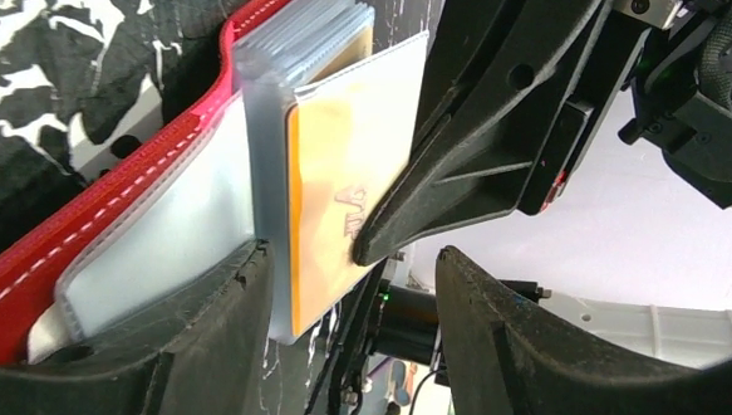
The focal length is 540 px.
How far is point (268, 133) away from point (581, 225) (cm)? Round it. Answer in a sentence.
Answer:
I get 65 centimetres.
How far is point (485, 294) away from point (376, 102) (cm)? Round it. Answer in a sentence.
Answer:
I get 7 centimetres.
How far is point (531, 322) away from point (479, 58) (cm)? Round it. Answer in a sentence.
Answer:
I get 13 centimetres.
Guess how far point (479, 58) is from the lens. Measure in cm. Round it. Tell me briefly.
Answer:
About 20 centimetres.
